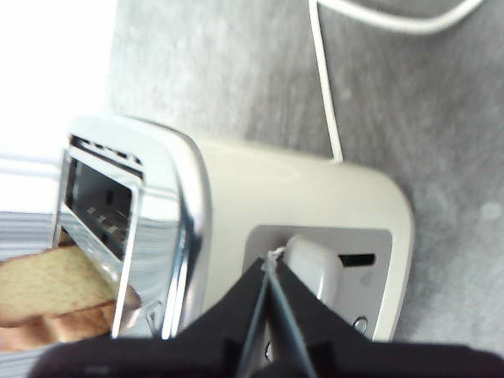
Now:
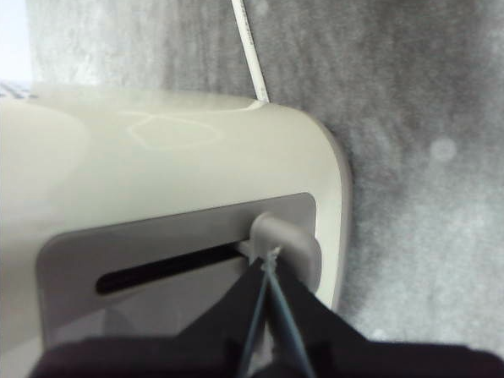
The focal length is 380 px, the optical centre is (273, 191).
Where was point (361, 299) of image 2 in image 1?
[413, 327]
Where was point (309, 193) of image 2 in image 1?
[390, 230]
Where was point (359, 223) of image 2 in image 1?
[416, 264]
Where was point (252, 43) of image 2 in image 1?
[334, 118]
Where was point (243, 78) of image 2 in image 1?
[321, 142]
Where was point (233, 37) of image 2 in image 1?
[317, 112]
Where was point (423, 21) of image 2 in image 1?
[479, 120]
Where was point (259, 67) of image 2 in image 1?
[337, 135]
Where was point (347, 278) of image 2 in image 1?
[401, 309]
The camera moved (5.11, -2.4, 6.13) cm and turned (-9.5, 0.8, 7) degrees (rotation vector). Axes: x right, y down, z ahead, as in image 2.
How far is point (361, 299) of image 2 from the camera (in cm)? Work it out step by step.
Match in image 1: (413, 327)
Lens distortion: small
With the camera's turn undone = (413, 327) rotated by (9.5, -0.8, -7) degrees = (413, 242)
Parallax in y = 242 − 299 = -57 px
Pixels from centre = 242 − 191 = 51 px
Depth = (focal length × move down − pixels from centre × move ahead) ÷ parallax = (380 × (-2.4) − 51 × 6.13) ÷ (-57) = (-912 − 312.63) ÷ (-57) = -1224.63 ÷ (-57) = 21.5 cm
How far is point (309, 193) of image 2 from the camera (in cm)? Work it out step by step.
Match in image 1: (390, 230)
Lens distortion: small
With the camera's turn undone = (390, 230) rotated by (9.5, -0.8, -7) degrees = (384, 153)
Parallax in x = 384 − 309 = 75 px
Pixels from centre = 384 − 273 = 111 px
Depth = (focal length × move right − pixels from centre × move ahead) ÷ parallax = (380 × 5.11 − 111 × 6.13) ÷ 75 = (1941.8 − 680.43) ÷ 75 = 1261.37 ÷ 75 = 16.8 cm
